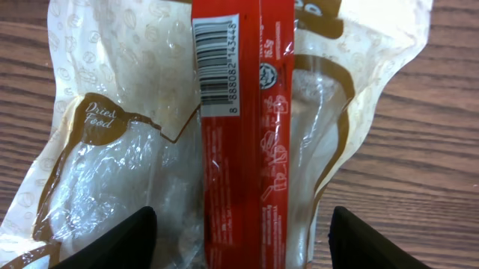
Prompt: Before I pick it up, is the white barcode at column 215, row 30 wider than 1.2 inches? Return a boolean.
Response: false

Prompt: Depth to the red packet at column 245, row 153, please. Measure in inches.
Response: 3.0 inches

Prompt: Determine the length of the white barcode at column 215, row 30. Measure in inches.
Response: 1.2 inches

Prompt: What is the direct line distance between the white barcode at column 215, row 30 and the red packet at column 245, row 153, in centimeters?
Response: 4.0 centimeters

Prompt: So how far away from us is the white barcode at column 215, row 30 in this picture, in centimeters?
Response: 7.7 centimeters

